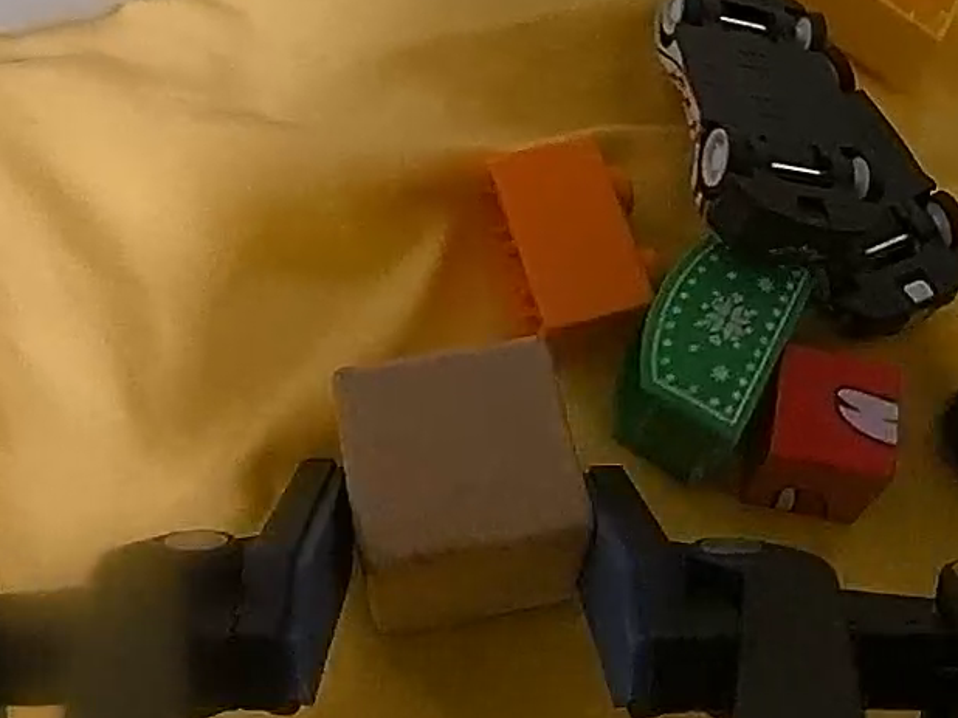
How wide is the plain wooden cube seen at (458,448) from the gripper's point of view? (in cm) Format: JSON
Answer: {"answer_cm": 2.7}
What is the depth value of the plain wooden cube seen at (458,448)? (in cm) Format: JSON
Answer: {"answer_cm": 13.7}
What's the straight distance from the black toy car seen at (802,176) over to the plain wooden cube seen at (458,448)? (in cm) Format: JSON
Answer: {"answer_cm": 7.2}
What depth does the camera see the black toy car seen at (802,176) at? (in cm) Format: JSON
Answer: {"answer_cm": 17.2}
